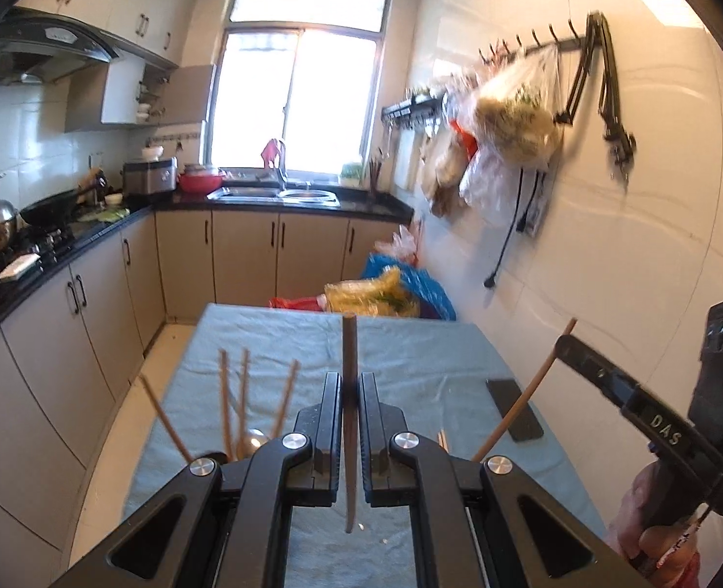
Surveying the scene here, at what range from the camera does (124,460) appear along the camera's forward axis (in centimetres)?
77.8

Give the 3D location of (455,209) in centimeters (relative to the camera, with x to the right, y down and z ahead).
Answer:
(38.0, -34.1, 113.5)

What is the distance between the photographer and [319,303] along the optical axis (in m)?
1.131

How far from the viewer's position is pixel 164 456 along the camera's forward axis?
0.986 feet

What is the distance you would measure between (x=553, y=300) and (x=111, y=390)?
1.662 meters

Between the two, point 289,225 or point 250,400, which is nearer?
point 250,400

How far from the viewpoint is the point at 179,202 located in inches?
52.96

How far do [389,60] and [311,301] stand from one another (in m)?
1.763

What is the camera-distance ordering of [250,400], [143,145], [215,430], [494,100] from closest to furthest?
[215,430] → [250,400] → [494,100] → [143,145]

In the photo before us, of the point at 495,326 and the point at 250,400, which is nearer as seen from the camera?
the point at 250,400

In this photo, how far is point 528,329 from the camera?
71.5cm

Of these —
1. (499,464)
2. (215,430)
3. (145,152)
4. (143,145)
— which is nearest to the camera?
(499,464)

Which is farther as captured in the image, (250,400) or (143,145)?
(143,145)

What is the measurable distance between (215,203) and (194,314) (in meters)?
0.716

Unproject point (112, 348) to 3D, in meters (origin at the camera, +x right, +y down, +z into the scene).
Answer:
(-1.104, 0.234, 0.975)

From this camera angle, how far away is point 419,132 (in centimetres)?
144.9

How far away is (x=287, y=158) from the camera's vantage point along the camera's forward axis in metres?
1.930

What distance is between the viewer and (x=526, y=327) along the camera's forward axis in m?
0.723

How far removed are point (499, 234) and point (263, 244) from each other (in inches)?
46.23

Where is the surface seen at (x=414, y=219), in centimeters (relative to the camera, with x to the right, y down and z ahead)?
(28.4, -39.8, 156.1)

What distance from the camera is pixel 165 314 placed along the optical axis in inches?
63.42

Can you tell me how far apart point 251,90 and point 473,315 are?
2.035 meters

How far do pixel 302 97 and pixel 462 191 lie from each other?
1.559m
